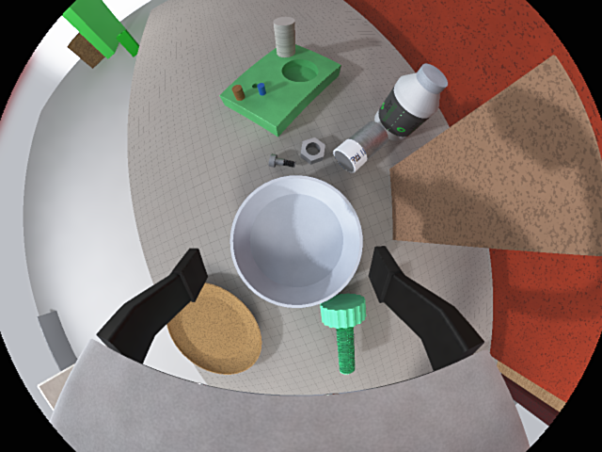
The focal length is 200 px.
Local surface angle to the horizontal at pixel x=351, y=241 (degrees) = 74°
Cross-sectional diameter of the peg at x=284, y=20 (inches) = 1 inch
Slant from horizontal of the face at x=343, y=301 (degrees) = 90°
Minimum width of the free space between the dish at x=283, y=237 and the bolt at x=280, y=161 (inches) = 1 inch
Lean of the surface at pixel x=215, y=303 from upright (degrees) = 89°
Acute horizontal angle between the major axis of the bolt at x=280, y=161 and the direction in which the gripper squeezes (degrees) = 13°
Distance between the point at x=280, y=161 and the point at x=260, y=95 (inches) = 4 inches
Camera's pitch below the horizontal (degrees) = 88°
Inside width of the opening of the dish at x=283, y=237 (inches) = 5 inches
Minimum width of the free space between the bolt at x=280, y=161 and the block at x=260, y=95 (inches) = 1 inch
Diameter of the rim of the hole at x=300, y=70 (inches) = 2 inches
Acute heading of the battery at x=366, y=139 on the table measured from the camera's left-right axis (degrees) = 43°
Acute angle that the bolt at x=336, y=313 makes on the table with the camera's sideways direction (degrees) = 83°
